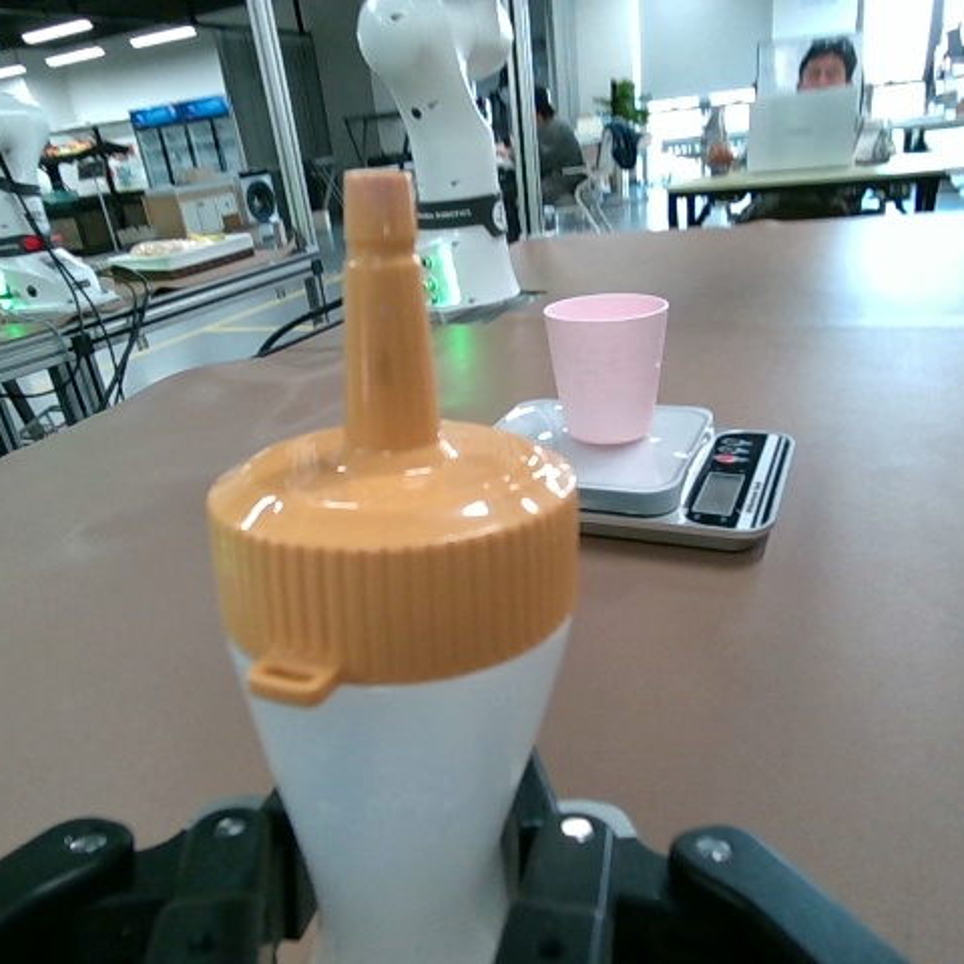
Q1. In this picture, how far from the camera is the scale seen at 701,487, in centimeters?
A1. It's 46.7 centimeters away.

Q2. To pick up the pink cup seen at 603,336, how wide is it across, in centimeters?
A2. That'd be about 6.5 centimeters.

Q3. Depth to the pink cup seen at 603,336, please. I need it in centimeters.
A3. The camera is 45.4 centimeters from the pink cup seen at 603,336.

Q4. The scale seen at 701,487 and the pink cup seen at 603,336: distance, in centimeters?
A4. Around 10.8 centimeters, point to point.

